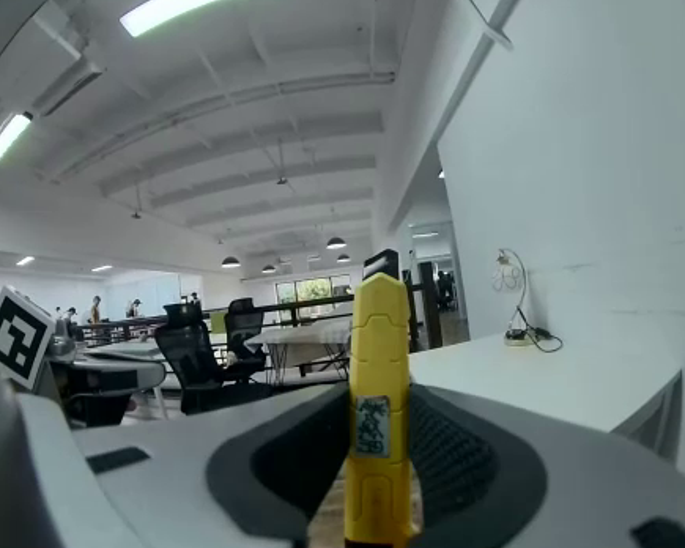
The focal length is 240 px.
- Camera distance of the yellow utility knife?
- About 0.10 m
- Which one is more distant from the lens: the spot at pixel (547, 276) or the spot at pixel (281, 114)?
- The spot at pixel (281, 114)
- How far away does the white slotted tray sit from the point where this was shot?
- Not in frame
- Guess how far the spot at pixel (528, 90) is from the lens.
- About 0.63 m
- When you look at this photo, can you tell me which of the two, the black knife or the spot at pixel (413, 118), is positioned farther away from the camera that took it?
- Can't see any black knife
